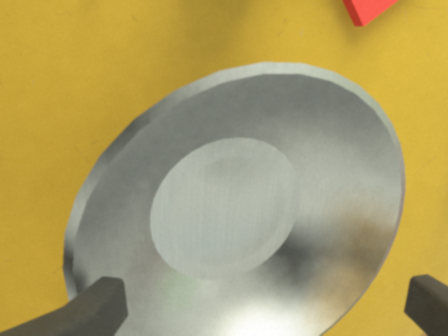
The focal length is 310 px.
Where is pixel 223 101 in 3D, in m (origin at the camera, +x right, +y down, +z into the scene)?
(0.000, -0.021, 0.095)

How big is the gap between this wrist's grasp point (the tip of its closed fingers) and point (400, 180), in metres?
0.073

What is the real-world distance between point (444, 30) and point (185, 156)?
18.5cm

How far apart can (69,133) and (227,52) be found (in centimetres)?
6.7

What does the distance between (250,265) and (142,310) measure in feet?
0.197

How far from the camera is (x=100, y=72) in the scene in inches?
3.93

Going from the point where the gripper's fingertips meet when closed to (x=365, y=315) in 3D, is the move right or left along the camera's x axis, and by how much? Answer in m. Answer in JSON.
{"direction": "right", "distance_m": 0.109}

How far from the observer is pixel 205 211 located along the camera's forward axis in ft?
0.427

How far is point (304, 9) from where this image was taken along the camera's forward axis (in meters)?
0.117

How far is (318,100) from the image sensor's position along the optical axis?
9.9 centimetres

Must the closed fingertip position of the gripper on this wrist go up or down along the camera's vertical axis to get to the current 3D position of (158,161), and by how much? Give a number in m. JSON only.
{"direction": "up", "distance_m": 0.046}

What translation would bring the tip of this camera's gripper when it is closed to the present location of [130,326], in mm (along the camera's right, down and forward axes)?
(-52, 18, 17)

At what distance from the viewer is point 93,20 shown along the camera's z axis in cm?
9.2

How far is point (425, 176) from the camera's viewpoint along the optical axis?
190 millimetres

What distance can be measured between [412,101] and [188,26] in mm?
140

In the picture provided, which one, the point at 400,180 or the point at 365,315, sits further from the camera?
the point at 365,315

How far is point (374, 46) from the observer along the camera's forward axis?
0.136m

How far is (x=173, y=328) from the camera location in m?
0.123

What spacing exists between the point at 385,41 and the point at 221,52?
93 millimetres

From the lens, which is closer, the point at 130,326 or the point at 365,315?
the point at 130,326

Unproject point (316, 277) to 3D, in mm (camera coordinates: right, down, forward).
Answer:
(47, 57, 145)

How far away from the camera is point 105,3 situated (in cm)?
9.2

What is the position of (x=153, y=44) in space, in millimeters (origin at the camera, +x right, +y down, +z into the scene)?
(-26, -45, 103)

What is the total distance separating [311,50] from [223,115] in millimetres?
55
